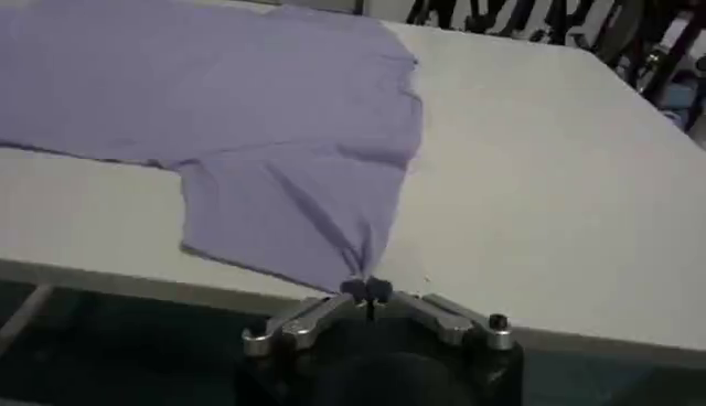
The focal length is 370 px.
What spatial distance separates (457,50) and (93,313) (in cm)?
96.9

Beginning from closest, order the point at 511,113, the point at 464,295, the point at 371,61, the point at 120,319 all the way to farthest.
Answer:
the point at 464,295, the point at 511,113, the point at 371,61, the point at 120,319

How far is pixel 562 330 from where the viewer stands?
234mm

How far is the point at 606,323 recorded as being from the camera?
0.242 meters

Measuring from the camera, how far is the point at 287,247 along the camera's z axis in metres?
0.259

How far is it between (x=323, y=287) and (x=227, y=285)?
0.062m

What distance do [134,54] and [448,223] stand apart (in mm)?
434

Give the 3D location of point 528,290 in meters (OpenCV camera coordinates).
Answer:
(0.121, 0.057, 0.256)

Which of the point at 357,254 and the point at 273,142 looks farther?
the point at 273,142

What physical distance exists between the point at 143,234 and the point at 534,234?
29.8 centimetres

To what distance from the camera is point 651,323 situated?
0.805 ft

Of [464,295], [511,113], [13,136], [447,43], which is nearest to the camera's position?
[464,295]

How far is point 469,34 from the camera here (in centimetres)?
64.7

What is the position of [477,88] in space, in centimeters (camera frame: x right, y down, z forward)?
(16.1, -16.3, 48.9)

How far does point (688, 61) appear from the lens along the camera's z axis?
1118 millimetres

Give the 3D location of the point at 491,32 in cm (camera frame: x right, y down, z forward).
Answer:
(41.5, -54.9, 112.4)

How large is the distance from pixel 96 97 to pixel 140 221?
19.4cm

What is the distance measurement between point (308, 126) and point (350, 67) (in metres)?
0.161

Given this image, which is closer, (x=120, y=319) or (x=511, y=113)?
(x=511, y=113)

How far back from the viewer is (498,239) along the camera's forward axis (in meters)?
0.288

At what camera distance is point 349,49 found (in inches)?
21.05

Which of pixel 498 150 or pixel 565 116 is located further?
pixel 565 116

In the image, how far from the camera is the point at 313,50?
0.519m
